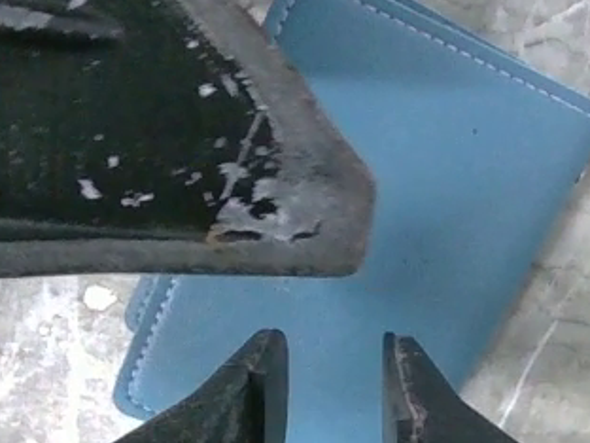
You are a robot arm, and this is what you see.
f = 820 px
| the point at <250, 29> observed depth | 0.08 m |
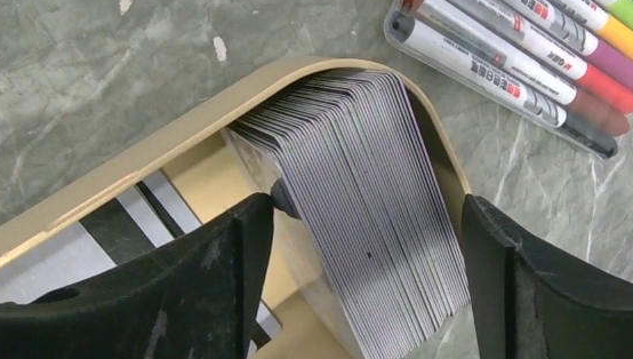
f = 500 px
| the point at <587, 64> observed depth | 0.21 m |
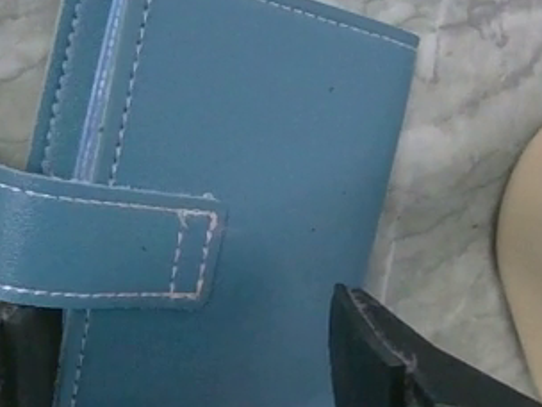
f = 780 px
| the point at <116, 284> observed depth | 0.14 m |
